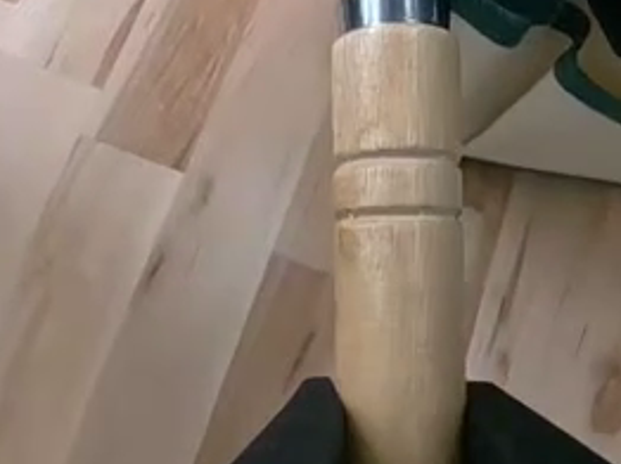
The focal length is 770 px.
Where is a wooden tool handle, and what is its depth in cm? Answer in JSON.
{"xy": [399, 242], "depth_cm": 9.3}
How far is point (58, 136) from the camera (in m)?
0.31
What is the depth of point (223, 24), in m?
0.34
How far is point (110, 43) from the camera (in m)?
0.33
